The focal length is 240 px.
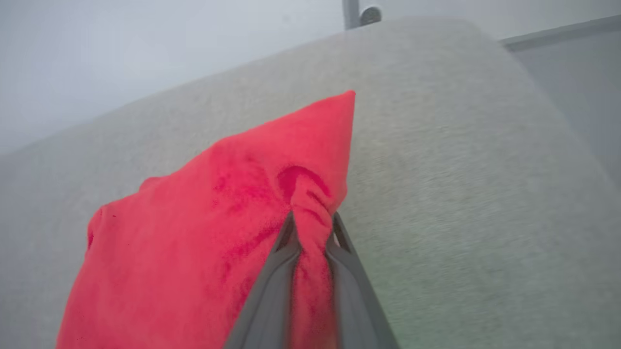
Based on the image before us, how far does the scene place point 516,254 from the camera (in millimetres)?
150

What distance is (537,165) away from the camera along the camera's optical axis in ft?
0.571

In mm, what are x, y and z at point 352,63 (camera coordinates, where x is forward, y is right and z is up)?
(270, 48, 125)

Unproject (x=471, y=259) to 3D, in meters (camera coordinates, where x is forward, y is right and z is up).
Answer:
(0.155, 0.106, -0.057)

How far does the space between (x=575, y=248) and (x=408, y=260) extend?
10.5 centimetres

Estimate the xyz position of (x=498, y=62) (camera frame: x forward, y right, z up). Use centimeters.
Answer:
(23.4, 18.8, 11.1)

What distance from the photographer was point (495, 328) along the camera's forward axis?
0.446 ft

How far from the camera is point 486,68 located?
0.232 meters

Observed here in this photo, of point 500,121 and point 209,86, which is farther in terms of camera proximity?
point 209,86

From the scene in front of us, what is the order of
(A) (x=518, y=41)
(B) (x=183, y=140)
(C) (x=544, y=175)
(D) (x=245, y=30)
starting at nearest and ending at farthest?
(C) (x=544, y=175)
(B) (x=183, y=140)
(D) (x=245, y=30)
(A) (x=518, y=41)

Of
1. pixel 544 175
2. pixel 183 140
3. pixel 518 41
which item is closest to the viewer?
pixel 544 175

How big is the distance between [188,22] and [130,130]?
0.243 m

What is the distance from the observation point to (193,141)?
0.252 m

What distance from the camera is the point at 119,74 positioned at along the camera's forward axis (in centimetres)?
45.6

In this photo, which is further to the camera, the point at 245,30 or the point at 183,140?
the point at 245,30

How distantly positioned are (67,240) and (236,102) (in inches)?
8.67

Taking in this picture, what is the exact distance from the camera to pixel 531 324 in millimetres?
133

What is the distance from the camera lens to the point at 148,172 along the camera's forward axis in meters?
0.242

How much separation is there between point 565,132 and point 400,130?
0.425ft

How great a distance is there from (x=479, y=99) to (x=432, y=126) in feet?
0.179

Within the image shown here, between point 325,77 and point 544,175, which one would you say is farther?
point 325,77

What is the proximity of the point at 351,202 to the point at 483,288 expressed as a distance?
9.9 centimetres

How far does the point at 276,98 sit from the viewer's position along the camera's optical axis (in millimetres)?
261
